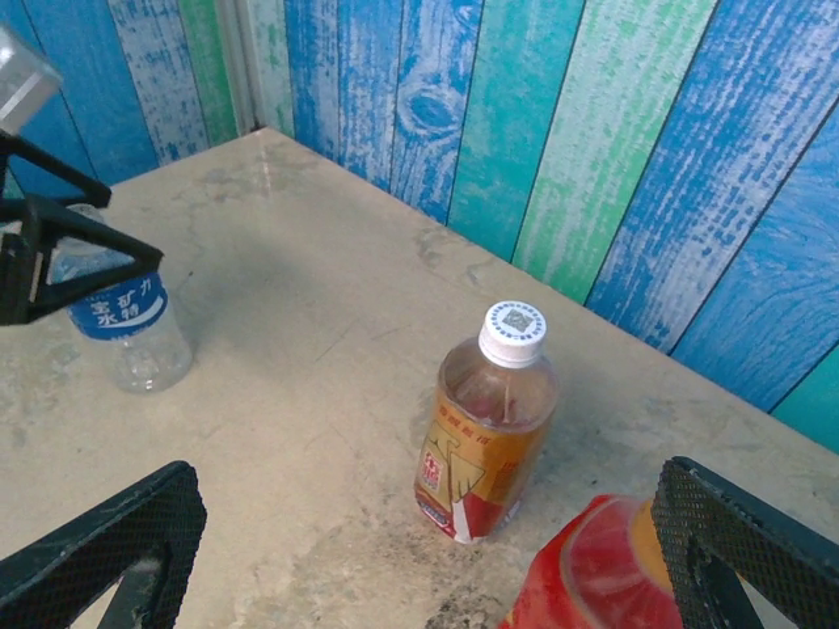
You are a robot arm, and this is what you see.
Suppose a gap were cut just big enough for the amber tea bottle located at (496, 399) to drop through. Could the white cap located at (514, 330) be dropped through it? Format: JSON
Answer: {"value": "yes"}
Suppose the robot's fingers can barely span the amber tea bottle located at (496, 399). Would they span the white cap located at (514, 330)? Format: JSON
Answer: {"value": "yes"}
